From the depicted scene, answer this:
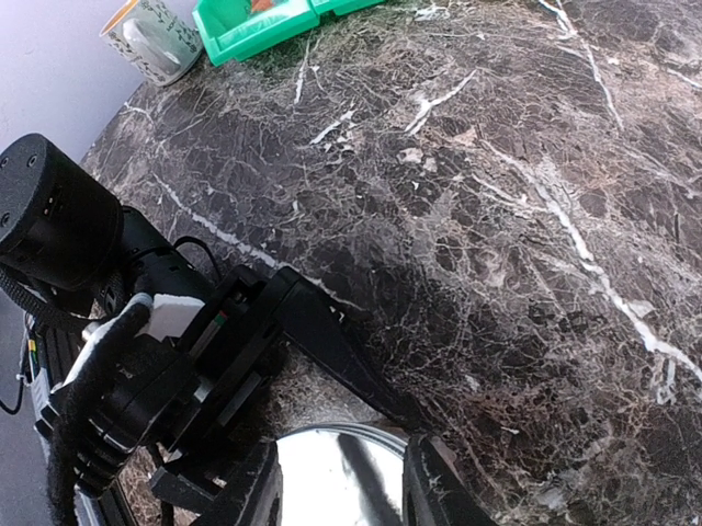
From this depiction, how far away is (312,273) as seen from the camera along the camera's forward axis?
0.731 ft

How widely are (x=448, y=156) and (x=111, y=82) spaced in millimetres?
595

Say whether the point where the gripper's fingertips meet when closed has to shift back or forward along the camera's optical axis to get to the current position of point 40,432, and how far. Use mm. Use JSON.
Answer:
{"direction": "back", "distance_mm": 30}

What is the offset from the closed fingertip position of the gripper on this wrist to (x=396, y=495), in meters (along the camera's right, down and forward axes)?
(0.017, 0.019, 0.006)

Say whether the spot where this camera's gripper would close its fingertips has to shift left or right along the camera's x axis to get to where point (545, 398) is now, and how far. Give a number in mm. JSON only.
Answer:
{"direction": "right", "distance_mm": 92}

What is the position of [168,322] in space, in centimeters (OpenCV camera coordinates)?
(-6.8, 2.3, 13.6)

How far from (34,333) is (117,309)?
37.8 centimetres

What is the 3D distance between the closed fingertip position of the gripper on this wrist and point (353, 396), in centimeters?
9.3

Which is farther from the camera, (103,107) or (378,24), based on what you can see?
(103,107)

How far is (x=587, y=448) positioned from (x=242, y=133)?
12.92 inches

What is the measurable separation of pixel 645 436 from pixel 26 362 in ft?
2.011

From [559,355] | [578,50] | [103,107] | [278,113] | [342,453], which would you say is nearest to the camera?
[342,453]

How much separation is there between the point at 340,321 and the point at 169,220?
0.749 feet

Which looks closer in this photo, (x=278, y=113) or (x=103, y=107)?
(x=278, y=113)

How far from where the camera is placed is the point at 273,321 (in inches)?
5.79

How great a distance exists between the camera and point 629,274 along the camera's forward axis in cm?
14.5

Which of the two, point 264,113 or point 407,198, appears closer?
point 407,198

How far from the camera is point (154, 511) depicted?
0.209m

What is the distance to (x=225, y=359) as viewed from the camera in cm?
14.3

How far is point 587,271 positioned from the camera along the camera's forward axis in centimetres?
15.5

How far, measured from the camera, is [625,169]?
160mm

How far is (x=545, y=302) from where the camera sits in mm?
160

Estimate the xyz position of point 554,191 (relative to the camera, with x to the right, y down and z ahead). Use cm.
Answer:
(11.3, -3.9, 17.5)

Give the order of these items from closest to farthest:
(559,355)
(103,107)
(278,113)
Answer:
(559,355) < (278,113) < (103,107)

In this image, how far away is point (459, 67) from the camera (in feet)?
0.760

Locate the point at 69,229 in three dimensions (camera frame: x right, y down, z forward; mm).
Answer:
(-115, -15, 130)

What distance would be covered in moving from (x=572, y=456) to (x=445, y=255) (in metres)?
0.118
